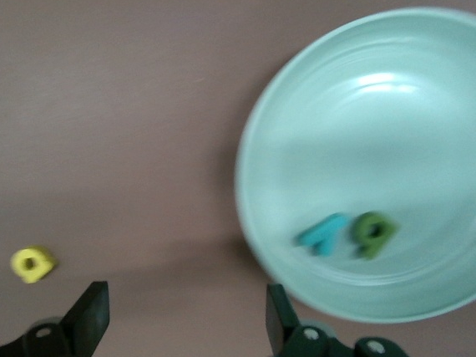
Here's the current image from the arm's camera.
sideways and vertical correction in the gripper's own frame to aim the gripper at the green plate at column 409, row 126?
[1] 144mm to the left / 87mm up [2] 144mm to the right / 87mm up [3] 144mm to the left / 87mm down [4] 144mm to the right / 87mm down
[2] 144mm to the right / 87mm up
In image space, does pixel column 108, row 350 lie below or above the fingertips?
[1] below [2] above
[1] below
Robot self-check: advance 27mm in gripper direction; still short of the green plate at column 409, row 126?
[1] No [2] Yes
[2] Yes
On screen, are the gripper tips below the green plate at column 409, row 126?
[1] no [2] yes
[2] yes
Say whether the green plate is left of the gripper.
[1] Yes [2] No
[2] No
